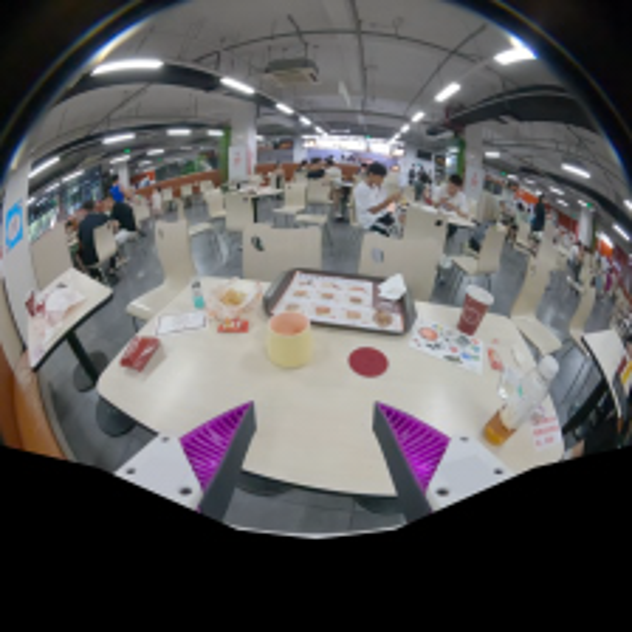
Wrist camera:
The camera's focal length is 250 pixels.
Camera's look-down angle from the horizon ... 36 degrees
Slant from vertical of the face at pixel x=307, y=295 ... 88 degrees
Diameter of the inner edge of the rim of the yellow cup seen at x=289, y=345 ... 7.8 centimeters
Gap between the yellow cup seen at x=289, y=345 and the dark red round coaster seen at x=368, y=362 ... 8.4 centimeters
